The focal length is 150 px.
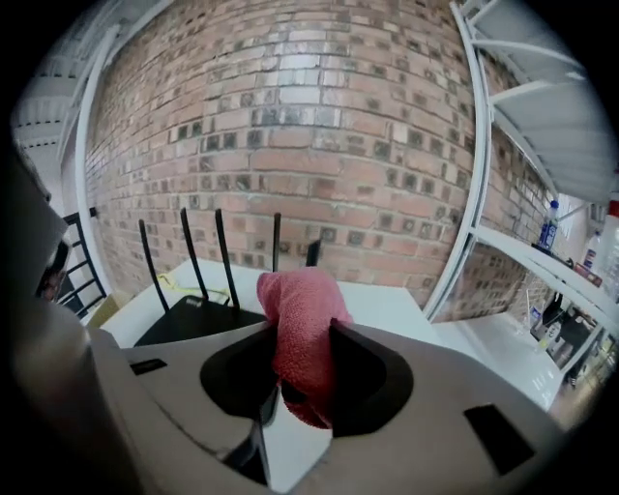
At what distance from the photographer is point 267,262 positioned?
474 millimetres

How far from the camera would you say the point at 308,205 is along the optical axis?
39.5 centimetres

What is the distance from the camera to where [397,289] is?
44.9 centimetres

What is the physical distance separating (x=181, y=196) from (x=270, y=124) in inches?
15.83

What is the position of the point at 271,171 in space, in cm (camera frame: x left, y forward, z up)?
(10.5, 36.9, 20.8)

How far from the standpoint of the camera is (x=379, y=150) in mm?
321

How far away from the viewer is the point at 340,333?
0.275 ft

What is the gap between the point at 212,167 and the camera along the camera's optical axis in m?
0.374

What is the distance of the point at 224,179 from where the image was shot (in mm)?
385

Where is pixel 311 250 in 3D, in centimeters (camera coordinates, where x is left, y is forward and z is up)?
(-0.3, 15.6, -0.4)

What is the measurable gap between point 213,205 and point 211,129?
0.247 m

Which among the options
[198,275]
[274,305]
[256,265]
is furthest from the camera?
[256,265]

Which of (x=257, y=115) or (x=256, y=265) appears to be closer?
(x=257, y=115)

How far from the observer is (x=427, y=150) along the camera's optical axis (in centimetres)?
29.8

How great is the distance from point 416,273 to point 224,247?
56.6 cm

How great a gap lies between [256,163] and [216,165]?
0.463 feet

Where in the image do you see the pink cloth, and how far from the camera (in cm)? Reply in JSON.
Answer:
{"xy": [302, 330], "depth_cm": 8.2}
